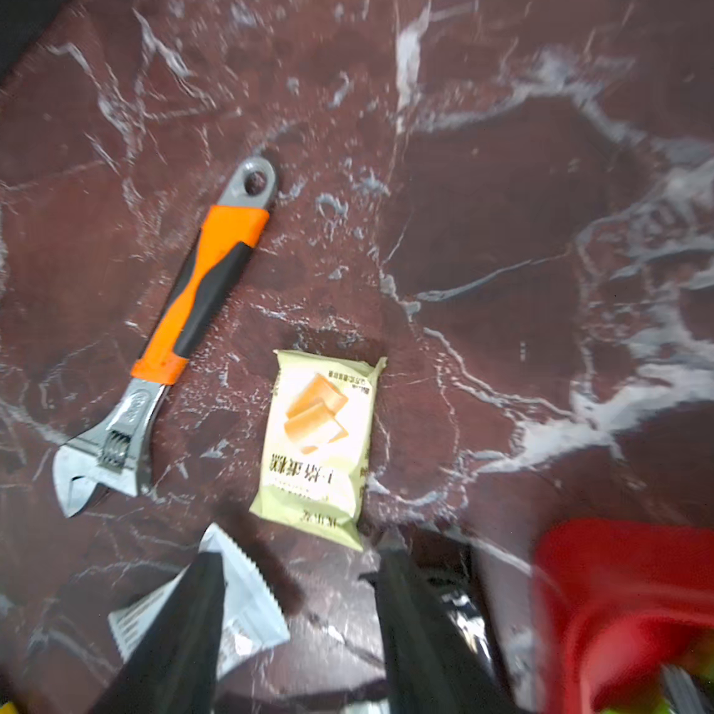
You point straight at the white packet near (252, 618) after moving 2.1 cm left and 10.5 cm down.
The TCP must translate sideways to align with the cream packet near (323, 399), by 1.0 cm right.
